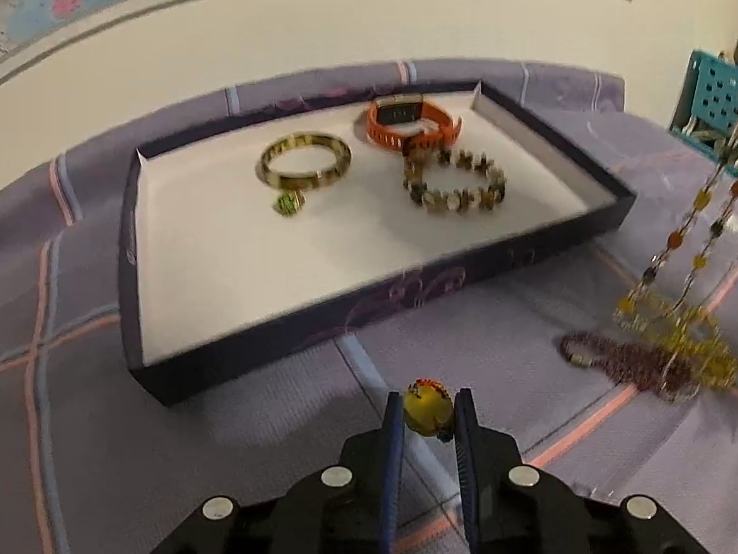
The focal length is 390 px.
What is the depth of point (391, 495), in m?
0.08
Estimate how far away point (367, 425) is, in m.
0.14
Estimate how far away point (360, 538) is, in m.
0.07
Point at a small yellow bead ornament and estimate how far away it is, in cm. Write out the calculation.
Location: (426, 413)
Endpoints: (429, 379), (429, 437)
Size in the image = 437 - 379 = 58 px
True size ~ 2.0 cm
Distance = focal length * true size / size in the image = 390 * 2.0 / 58 = 13.4 cm
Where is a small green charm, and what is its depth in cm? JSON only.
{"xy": [288, 203], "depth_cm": 20.6}
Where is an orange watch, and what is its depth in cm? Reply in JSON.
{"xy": [409, 119], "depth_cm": 28.6}
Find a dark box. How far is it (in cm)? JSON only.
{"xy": [361, 307], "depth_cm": 15.8}
